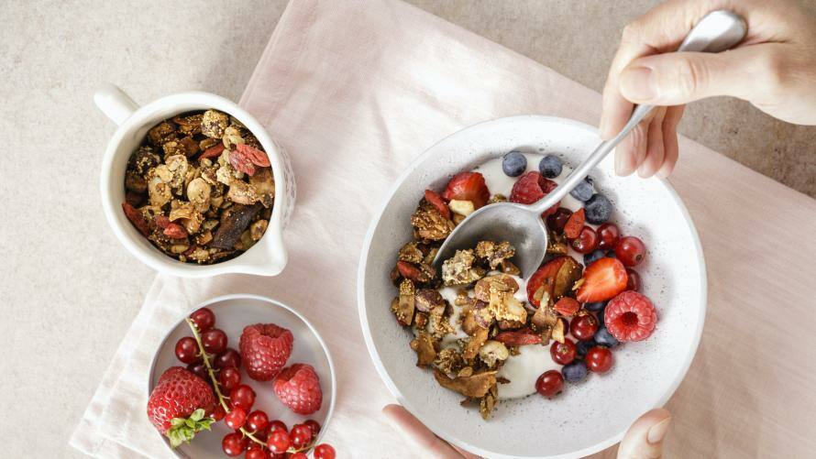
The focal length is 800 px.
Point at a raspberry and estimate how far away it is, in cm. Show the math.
Pixel: (630, 316)
Edge pixels: (605, 311), (656, 322)
Size in pixels = sqrt((656 - 605)^2 + (322 - 311)^2) = 52 px
Physical size: about 2.6 cm
Depth = focal length * physical size / size in pixels = 800 * 2.6 / 52 = 40.0 cm
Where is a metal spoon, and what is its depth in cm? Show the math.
Pixel: (530, 216)
Edge pixels: (434, 263), (742, 18)
Size in pixels = sqrt((742 - 434)^2 + (263 - 18)^2) = 394 px
Physical size: about 19.6 cm
Depth = focal length * physical size / size in pixels = 800 * 19.6 / 394 = 39.8 cm
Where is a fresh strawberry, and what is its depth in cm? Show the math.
Pixel: (181, 405)
Edge pixels: (179, 444), (181, 366)
Size in pixels = sqrt((181 - 179)^2 + (444 - 366)^2) = 78 px
Physical size: about 3.8 cm
Depth = focal length * physical size / size in pixels = 800 * 3.8 / 78 = 39.0 cm
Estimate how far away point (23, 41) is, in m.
0.53
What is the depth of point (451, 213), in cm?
40.2
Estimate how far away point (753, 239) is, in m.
0.43
